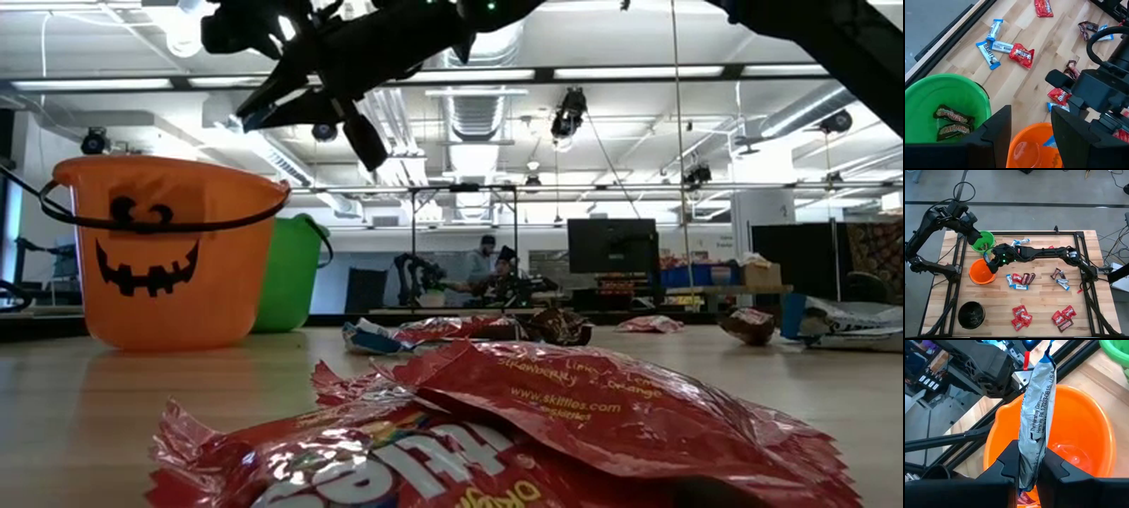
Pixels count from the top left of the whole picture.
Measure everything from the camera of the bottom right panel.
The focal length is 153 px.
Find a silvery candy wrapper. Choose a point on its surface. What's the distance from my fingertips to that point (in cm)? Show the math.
Where the fingertips would meet: pixel (1029, 449), depth: about 10.9 cm
Silvery candy wrapper: pixel (1036, 419), depth: about 7.5 cm
Forward = object depth - fingertip depth = 7.5 - 10.9 = -3.4 cm
Right of the fingertips: about 0.0 cm
Down from the fingertips: about -2.0 cm
Total distance = sqrt(forward^2 + right^2 + down^2) = sqrt((-3.4)^2 + 0.0^2 + (-2.0)^2) = 3.9 cm
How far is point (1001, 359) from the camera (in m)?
0.298
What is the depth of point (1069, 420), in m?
0.233
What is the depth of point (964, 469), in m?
0.456
